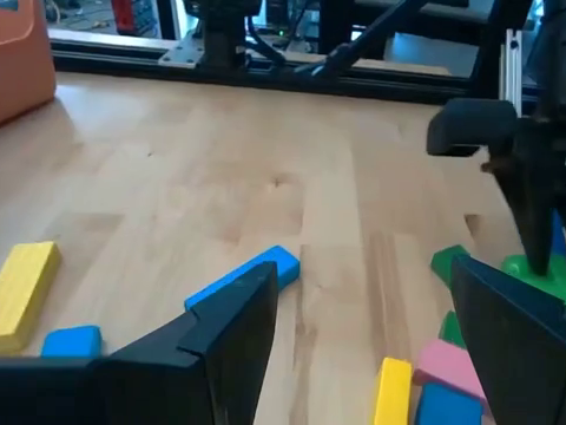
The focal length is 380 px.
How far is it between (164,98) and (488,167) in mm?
392

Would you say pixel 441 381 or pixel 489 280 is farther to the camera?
pixel 441 381

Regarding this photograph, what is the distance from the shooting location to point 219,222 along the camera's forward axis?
1.011 feet

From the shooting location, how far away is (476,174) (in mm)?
379

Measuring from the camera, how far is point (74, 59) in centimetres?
53.4

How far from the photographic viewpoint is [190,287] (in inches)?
10.12

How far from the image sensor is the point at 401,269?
27.2cm

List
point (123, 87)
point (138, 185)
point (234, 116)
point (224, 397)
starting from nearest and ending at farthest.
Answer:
point (224, 397) → point (138, 185) → point (234, 116) → point (123, 87)

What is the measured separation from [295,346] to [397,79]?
0.451 m

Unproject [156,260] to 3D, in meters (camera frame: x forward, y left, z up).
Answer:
(0.275, 0.087, -0.033)

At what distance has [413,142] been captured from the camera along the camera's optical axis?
0.429 m

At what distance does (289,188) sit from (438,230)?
0.135m

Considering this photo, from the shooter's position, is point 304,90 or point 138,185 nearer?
point 138,185

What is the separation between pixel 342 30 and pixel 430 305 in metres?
0.677

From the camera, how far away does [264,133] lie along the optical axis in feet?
1.405

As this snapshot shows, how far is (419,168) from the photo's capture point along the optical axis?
0.385 metres

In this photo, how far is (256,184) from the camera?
35.1cm

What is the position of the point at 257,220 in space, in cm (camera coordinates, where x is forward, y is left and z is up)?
(31.2, 2.0, -0.6)

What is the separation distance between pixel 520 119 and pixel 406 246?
12.4 cm

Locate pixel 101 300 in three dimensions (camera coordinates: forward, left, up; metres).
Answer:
(0.248, 0.111, -0.055)

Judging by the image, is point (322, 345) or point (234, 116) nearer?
point (322, 345)

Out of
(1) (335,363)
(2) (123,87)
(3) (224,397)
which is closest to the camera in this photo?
(3) (224,397)

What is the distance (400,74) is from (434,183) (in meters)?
0.255
